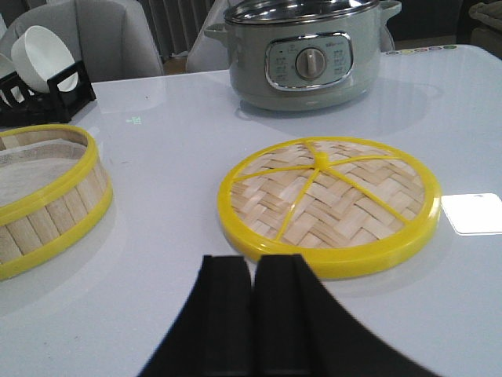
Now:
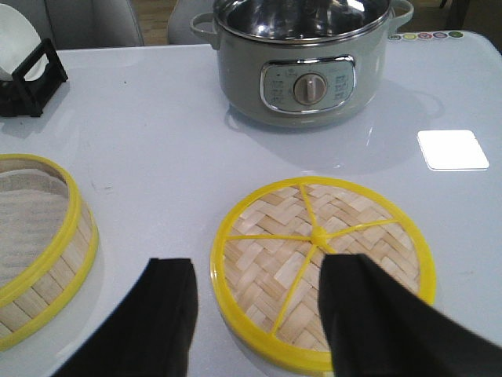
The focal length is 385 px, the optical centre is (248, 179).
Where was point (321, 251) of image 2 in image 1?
[324, 174]
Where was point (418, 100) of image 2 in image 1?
[418, 88]
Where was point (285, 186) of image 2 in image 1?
[291, 144]
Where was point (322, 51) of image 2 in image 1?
[319, 27]
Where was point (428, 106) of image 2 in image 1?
[428, 91]
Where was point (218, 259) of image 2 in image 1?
[225, 194]
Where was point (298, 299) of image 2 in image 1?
[301, 210]
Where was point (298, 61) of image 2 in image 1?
[298, 37]
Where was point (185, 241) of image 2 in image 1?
[195, 193]
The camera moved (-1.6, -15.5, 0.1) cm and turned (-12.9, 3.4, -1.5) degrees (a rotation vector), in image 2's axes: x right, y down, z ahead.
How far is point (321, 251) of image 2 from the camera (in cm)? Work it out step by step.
Match in image 1: (324, 174)
Lens distortion: small
Without the rotation = (324, 174) rotated by (12.9, -3.4, 1.5) degrees = (303, 88)
Disparity in y = 88 − 251 = -163 px
Pixels from centre = 88 − 179 = -91 px
Depth = (focal length × move down − pixels from centre × move ahead) / disparity = (385 × (-15.5) − (-91) × 0.1) / (-163) = (-5967.5 − (-9.1)) / (-163) = -5958.4 / (-163) = 36.6 cm
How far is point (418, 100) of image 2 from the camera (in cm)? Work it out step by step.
Match in image 1: (418, 88)
Lens distortion: small
Without the rotation = (418, 88) rotated by (12.9, -3.4, 1.5) degrees = (407, -2)
Disparity in y = -2 − 100 = -102 px
Pixels from centre = -2 − 179 = -181 px
Depth = (focal length × move down − pixels from centre × move ahead) / disparity = (385 × (-15.5) − (-181) × 0.1) / (-102) = (-5967.5 − (-18.1)) / (-102) = -5949.4 / (-102) = 58.3 cm
